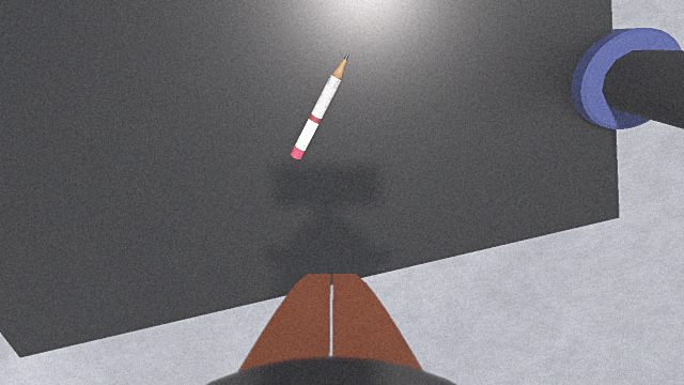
The spot at <531, 322> is at a depth of 47.9 inches.
The distance from the camera to the marker seen at <319, 110> is 14.6 inches.
Seen from the camera, the spot at <534, 139> lies at a depth of 15.3 inches.
The distance from the camera to the spot at <58, 133> is 15.7 inches.
From the lens, the spot at <9, 233> is about 17.6 inches away.
The camera sees the spot at <508, 304> at a depth of 47.0 inches.
